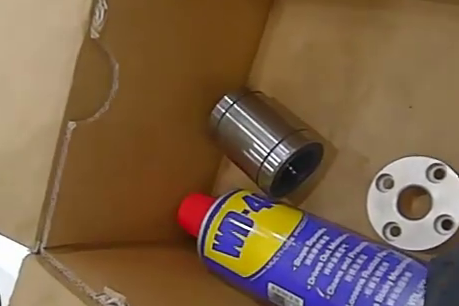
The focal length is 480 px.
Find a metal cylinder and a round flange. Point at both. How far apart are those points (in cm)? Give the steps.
Metal cylinder: at (260, 136), depth ~ 31.6 cm
Round flange: at (411, 177), depth ~ 28.1 cm
Offset in the image plane ~ 9.1 cm
Depth offset = 31.6 - 28.1 = 3.5 cm
Straight-line distance = sqrt(offset in the image plane**2 + depth offset**2) = sqrt(9.1**2 + 3.5**2) = 9.7 cm
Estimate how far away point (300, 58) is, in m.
0.354
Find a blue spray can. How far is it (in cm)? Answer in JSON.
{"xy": [354, 290], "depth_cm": 26.1}
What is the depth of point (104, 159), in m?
0.308
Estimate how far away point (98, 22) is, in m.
0.270
